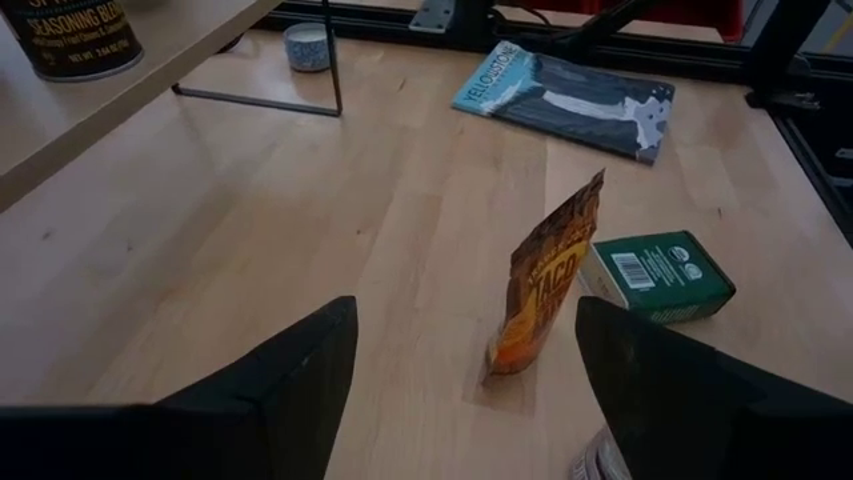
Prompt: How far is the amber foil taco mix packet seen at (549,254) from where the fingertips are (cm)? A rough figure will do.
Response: around 10 cm

